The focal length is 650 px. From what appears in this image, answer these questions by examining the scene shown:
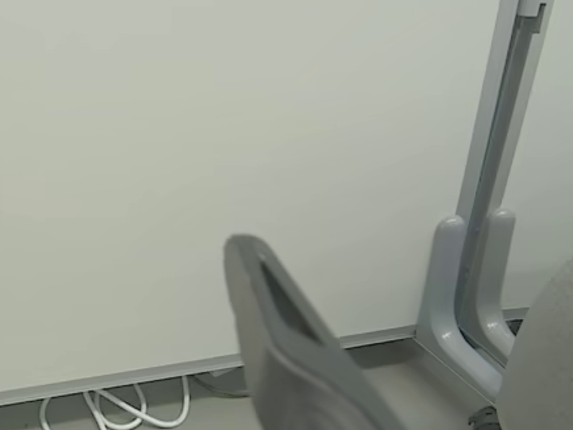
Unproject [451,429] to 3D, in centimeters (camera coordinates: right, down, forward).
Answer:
(20.1, 27.1, 88.8)

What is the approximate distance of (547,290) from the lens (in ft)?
2.256

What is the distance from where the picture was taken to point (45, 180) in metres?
0.633

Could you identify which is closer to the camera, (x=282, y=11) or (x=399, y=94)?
(x=282, y=11)

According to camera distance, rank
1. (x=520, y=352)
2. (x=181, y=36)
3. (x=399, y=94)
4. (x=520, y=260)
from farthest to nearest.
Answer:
1. (x=520, y=260)
2. (x=399, y=94)
3. (x=520, y=352)
4. (x=181, y=36)

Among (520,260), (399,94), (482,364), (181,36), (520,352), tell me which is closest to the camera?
(181,36)

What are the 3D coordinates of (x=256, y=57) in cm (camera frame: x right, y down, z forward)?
(-3.3, -16.6, 68.5)

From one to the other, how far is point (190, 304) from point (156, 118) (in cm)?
24.0

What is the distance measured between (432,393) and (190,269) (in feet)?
1.324

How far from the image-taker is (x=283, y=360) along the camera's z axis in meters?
0.081

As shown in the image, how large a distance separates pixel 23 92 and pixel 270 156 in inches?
11.21

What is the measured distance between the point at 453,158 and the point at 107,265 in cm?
44.5

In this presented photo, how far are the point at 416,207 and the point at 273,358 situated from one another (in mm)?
799

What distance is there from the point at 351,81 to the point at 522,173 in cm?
29.9

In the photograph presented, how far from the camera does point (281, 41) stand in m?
0.691

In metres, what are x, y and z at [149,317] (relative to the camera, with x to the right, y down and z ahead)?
(-0.163, 0.123, 0.760)

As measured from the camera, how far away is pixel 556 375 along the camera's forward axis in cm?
65.2

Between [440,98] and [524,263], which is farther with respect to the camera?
[524,263]

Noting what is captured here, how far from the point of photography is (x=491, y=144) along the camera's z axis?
88.1 centimetres

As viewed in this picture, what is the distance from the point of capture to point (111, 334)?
0.746m

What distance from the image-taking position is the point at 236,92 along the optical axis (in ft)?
2.269

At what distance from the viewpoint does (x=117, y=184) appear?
2.204 feet

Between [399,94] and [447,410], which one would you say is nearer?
[399,94]
